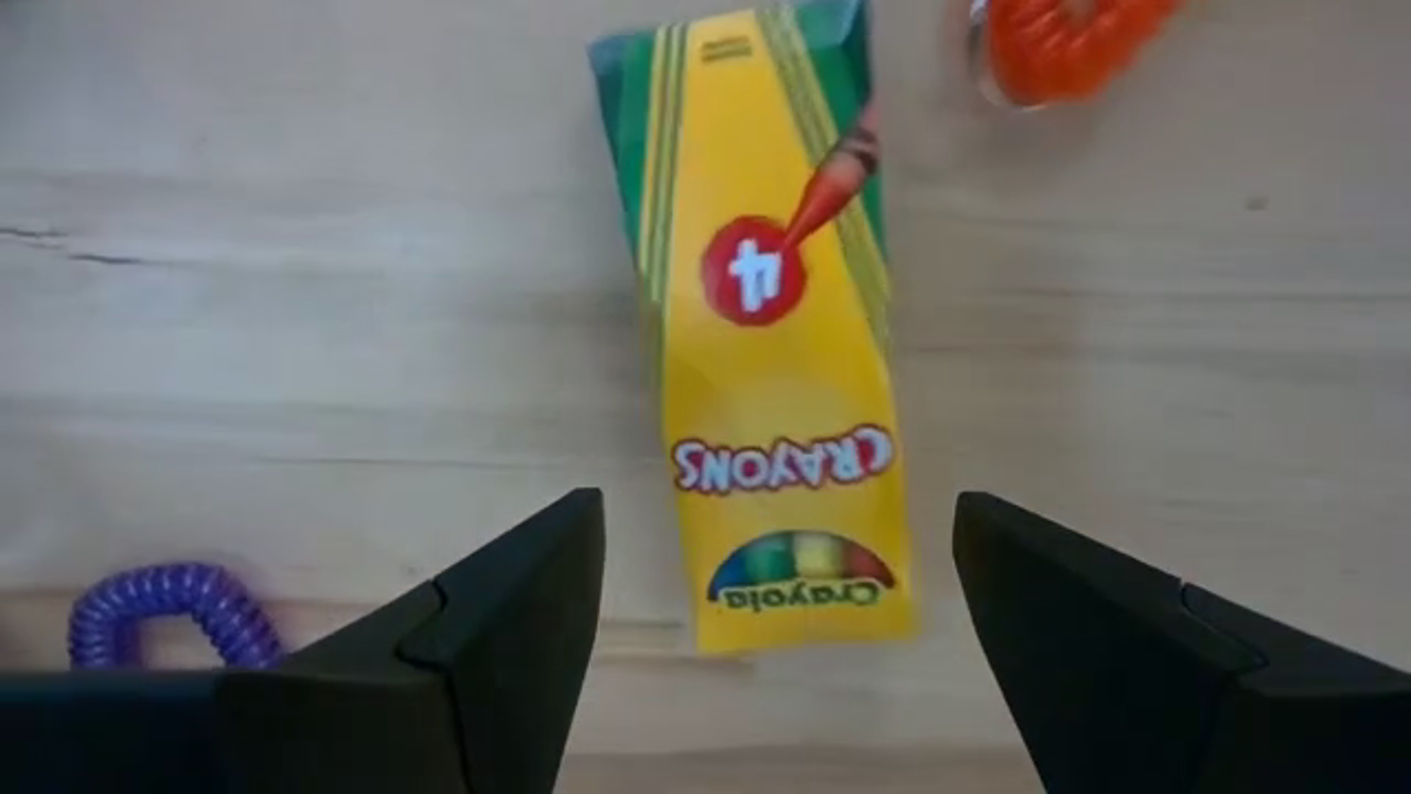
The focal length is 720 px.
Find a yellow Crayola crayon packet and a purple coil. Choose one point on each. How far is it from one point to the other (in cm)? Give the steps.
Yellow Crayola crayon packet: at (733, 91), depth ≈ 9.7 cm
Purple coil: at (184, 587), depth ≈ 13.6 cm
Difference across the image ≈ 13.0 cm
Depth difference = 13.6 - 9.7 = 3.9 cm
Distance = √(difference across the image² + depth difference²) = √(13.0² + 3.9²) = 13.6 cm
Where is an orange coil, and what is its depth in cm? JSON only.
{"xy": [1061, 51], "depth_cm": 9.9}
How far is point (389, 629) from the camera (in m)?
0.063
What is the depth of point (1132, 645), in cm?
6.7
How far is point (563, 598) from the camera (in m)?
0.083
